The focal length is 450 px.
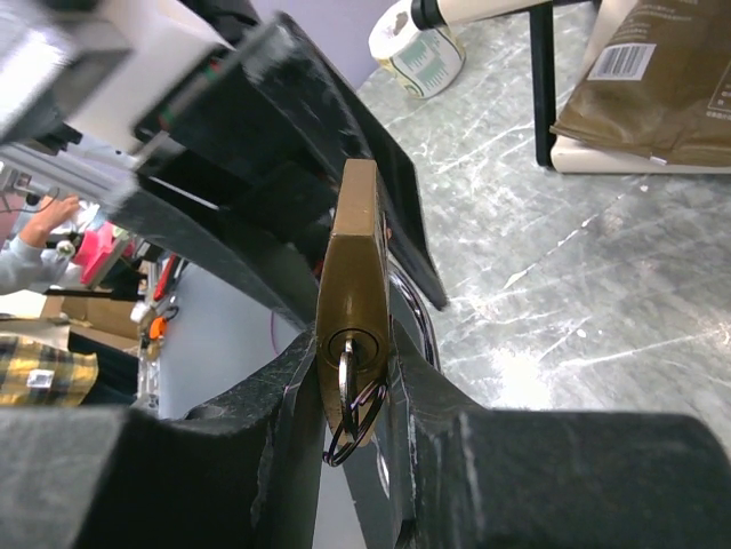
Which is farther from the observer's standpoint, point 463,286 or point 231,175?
point 463,286

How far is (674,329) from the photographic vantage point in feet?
1.128

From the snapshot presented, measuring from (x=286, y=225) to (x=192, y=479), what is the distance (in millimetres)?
193

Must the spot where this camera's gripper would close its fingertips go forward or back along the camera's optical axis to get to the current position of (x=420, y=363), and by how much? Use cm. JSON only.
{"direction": "back", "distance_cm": 4.8}

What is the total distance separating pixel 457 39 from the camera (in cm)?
62.2

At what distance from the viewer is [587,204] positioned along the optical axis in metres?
0.430

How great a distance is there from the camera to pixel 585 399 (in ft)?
1.204

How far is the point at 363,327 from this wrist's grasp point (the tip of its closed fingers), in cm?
4.4

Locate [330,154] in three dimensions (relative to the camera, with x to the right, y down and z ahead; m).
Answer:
(-0.016, -0.044, 0.169)

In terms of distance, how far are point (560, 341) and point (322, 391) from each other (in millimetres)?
350

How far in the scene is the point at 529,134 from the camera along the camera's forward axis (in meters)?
0.507

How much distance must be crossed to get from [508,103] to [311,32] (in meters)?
0.372

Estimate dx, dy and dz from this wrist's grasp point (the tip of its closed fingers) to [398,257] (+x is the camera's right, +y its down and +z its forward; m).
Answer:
(0.015, -0.024, 0.037)

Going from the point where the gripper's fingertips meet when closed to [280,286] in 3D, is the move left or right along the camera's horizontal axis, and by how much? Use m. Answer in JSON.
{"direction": "left", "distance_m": 0.036}

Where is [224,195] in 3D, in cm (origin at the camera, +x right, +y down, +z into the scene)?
(-6.7, -3.5, 20.1)

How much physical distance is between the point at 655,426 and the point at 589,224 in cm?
43.2

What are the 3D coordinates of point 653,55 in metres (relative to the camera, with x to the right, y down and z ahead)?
(0.233, -0.180, 0.370)

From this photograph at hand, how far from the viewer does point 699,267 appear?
1.144 ft

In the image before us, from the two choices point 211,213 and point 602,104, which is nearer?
point 211,213

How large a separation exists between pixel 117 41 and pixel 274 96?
0.048m

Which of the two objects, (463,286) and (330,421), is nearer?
(330,421)

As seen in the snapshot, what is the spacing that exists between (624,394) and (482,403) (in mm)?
123

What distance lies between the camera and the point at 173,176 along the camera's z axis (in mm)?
184

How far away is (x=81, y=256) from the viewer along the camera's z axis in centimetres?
136.2

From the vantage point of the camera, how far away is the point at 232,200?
20.3 centimetres

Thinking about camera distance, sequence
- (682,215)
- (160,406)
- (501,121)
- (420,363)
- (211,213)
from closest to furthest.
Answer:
(420,363), (211,213), (682,215), (501,121), (160,406)

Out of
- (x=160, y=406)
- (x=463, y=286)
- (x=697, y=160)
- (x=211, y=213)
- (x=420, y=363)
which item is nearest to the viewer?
(x=420, y=363)
